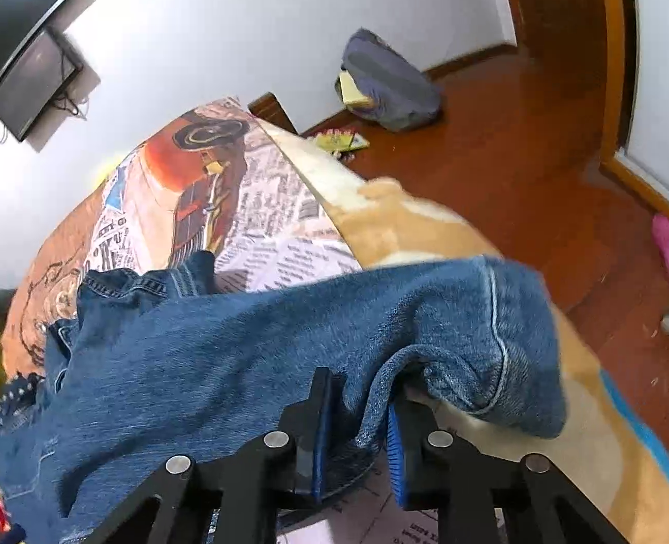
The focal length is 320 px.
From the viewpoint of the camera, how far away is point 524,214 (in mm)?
773

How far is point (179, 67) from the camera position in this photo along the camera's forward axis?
0.95m

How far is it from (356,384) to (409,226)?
147 millimetres

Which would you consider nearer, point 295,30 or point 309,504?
point 309,504

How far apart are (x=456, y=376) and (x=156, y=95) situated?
54.76 inches

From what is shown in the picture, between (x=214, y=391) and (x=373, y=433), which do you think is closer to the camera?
(x=373, y=433)

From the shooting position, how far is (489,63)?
133.1 cm

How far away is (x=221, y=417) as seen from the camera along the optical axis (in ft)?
0.42

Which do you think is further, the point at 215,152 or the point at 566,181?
the point at 566,181

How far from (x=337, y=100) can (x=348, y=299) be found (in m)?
1.44

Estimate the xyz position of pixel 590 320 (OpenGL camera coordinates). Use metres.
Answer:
(0.590, -0.097, -0.551)

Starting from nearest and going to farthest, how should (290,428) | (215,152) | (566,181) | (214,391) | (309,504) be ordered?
(309,504), (290,428), (214,391), (215,152), (566,181)

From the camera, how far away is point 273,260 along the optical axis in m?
0.23

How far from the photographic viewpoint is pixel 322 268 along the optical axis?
20.3 cm

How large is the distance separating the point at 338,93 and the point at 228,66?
19.43 inches

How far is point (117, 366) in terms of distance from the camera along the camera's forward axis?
0.488 feet

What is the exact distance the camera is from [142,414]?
0.13 metres

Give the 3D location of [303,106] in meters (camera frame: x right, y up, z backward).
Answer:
(-0.145, 0.748, -1.291)

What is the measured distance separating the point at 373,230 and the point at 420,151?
0.99 metres

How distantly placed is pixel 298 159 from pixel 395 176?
2.402 ft

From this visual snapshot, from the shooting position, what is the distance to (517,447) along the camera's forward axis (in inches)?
4.14

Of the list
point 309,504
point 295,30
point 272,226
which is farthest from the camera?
point 295,30

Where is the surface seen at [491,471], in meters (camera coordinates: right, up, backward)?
(0.038, -0.048, -0.058)
